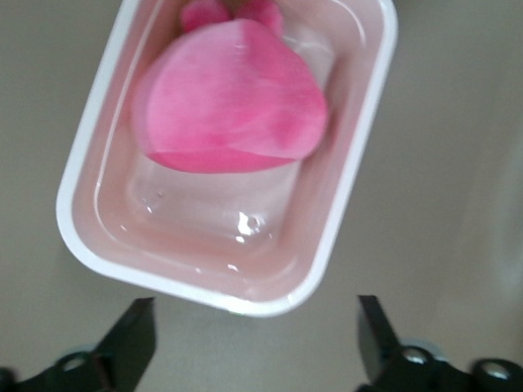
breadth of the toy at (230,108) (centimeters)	16.8
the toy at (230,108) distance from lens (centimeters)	33.7
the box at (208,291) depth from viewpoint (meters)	0.327
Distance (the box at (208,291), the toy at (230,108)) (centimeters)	15.6
